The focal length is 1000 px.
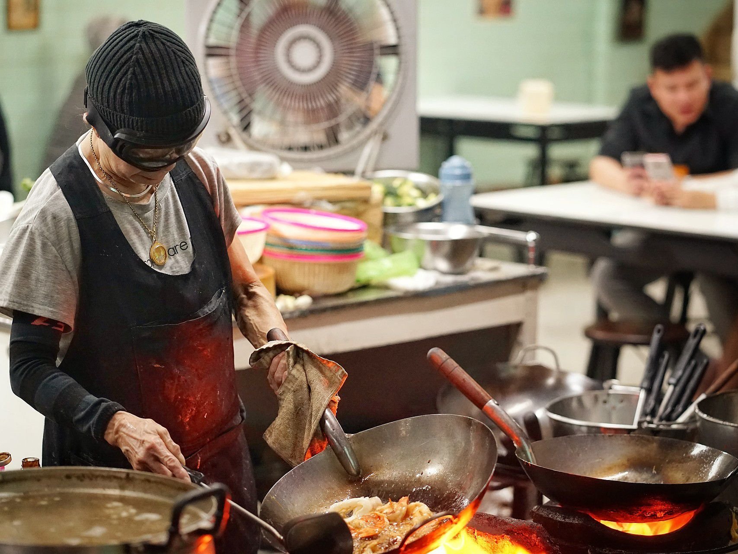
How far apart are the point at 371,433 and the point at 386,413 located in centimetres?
124

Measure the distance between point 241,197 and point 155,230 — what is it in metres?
1.21

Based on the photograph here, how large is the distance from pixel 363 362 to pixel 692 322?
3.57 m

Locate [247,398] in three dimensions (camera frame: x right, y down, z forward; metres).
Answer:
(-0.34, 0.34, 2.79)

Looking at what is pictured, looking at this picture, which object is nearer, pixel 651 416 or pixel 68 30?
pixel 651 416

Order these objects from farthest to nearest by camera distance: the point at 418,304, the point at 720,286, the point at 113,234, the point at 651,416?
the point at 720,286 → the point at 418,304 → the point at 651,416 → the point at 113,234

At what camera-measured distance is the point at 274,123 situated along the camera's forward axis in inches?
125

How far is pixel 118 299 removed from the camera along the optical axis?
163cm

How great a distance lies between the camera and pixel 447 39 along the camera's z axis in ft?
27.6

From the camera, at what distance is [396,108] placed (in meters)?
3.31

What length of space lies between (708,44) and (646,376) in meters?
8.60

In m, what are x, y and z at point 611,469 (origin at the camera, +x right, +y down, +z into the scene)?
(0.46, 0.37, 1.91)

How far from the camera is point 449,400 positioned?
244 centimetres

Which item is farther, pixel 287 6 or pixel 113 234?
pixel 287 6

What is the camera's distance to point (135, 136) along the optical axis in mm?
1443

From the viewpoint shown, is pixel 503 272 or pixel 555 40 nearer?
pixel 503 272

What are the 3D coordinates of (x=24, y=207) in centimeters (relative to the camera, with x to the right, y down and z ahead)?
(-54, -11, 159)

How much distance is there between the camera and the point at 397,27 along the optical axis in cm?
319

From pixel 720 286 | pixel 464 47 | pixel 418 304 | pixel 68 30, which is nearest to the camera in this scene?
pixel 418 304

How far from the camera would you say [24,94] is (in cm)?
613

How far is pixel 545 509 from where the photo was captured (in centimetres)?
175

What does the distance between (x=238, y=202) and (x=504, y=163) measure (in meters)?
6.36

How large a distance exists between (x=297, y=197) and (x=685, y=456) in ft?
4.82
